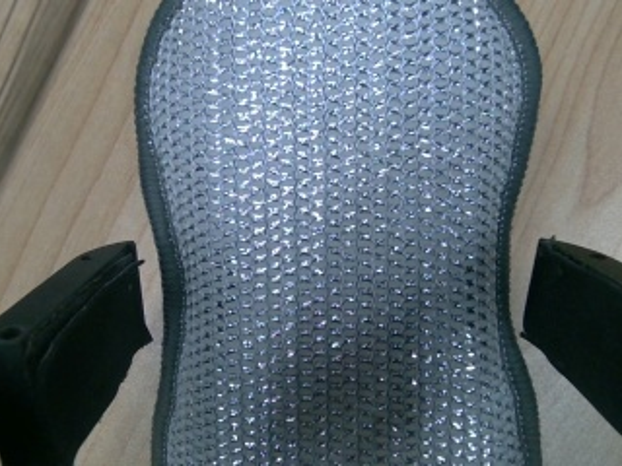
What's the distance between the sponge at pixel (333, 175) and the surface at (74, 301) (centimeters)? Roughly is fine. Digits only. 6
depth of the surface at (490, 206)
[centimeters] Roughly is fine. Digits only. 10
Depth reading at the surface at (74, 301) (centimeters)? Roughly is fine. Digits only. 6
